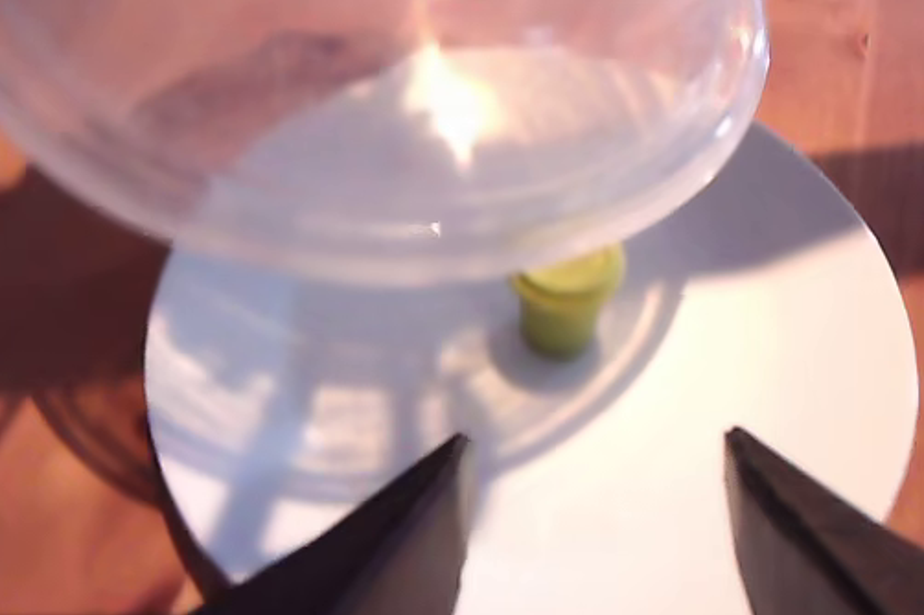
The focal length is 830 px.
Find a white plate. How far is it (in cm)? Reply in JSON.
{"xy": [295, 393], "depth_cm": 21.3}
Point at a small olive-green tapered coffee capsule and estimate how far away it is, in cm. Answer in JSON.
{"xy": [562, 297], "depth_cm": 20.5}
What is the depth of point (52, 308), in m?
0.235
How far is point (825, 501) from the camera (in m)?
0.104
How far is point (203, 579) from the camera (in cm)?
19.6
